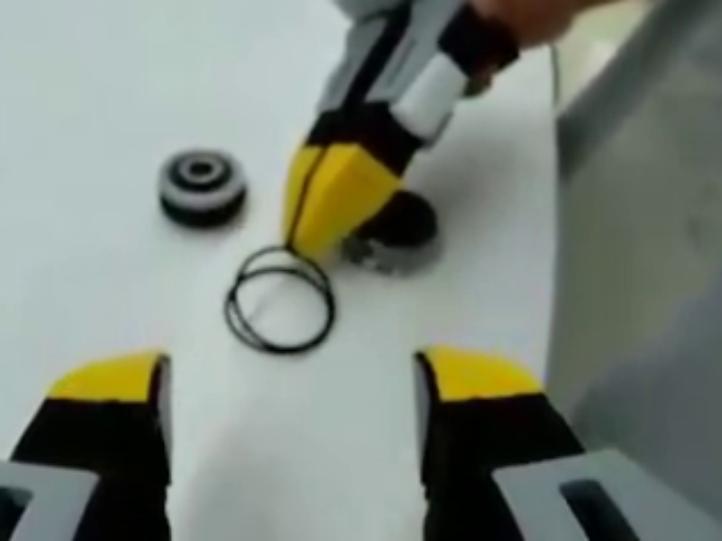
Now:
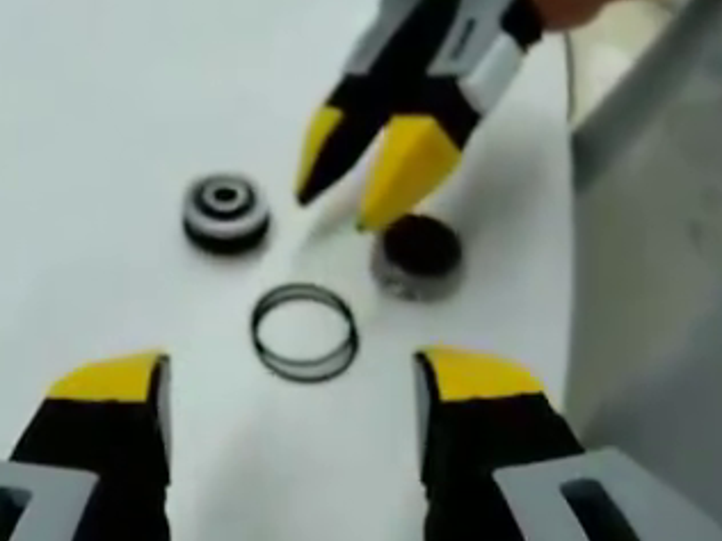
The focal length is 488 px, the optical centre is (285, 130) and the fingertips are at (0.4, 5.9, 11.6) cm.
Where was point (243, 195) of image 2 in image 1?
[218, 169]
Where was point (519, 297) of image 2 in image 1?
[498, 272]
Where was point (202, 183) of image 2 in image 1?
[178, 159]
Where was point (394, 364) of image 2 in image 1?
[373, 337]
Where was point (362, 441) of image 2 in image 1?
[341, 415]
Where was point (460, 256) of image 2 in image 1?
[436, 230]
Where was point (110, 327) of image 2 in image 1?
[99, 316]
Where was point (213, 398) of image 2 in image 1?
[207, 387]
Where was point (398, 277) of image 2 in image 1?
[373, 250]
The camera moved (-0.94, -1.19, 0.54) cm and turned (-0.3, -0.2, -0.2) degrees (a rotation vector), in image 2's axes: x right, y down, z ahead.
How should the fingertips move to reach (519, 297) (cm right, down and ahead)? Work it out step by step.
Match in image 1: (498, 272)
Lens distortion: too large to triangulate
Depth by eye ≈ 20.6 cm
Right of the camera ≈ 11.3 cm
Down from the camera ≈ 8.1 cm
Offset = (right, down, depth) - fingertips = (11.3, 8.1, 20.6) - (0.4, 5.9, 11.6) = (10.9, 2.2, 9.0) cm
Would the fingertips close on that exact spot? no
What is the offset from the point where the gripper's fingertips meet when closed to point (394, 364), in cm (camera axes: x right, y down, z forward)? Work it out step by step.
Match in image 1: (373, 337)
Lens distortion: too large to triangulate
Depth by eye ≈ 17.9 cm
Right of the camera ≈ 4.4 cm
Down from the camera ≈ 9.5 cm
Offset = (right, down, depth) - fingertips = (4.4, 9.5, 17.9) - (0.4, 5.9, 11.6) = (4.0, 3.6, 6.3) cm
Would the fingertips close on that exact spot? no
